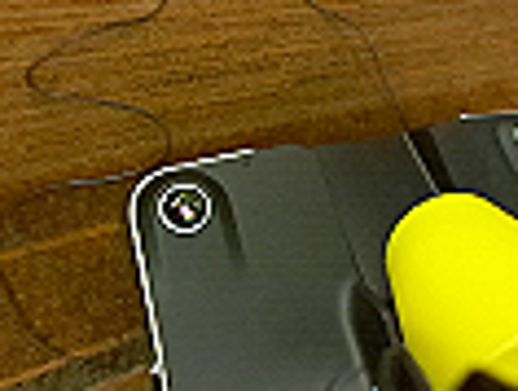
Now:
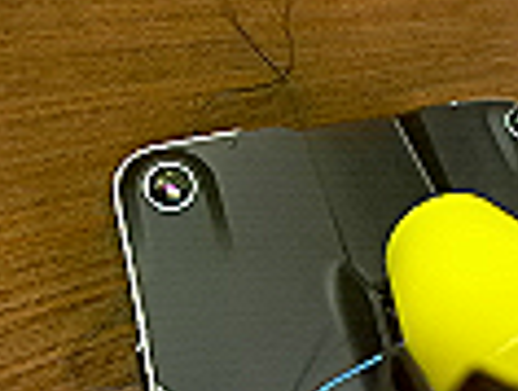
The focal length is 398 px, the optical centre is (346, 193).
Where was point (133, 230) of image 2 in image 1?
[151, 258]
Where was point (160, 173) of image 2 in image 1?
[175, 195]
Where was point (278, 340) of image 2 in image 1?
[294, 360]
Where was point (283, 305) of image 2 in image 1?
[297, 324]
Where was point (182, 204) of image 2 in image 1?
[196, 226]
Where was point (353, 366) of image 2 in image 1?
[368, 385]
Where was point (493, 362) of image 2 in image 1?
on the gripper
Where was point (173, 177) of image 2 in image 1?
[188, 199]
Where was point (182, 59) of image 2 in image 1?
[191, 75]
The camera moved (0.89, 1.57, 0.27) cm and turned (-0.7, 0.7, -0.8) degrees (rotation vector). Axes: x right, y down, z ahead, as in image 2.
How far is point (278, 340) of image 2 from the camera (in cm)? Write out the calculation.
Same point in image 1: (294, 360)
Lens distortion: small
Without the rotation = (294, 360) rotated by (0.7, -0.7, 0.8) degrees = (287, 354)
Disparity in y = 354 − 340 = 14 px
Pixels from centre = 354 − 193 = 161 px
Depth = (focal length × move down − pixels from centre × move ahead) ÷ disparity = (398 × 1.57 − 161 × 0.27) ÷ 14 = (624.86 − 43.47) ÷ 14 = 581.39 ÷ 14 = 41.5 cm
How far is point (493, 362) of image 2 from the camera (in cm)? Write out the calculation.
Same point in image 1: it moves with the camera, so can't triangulate
Depth by eye ≈ 11.6 cm
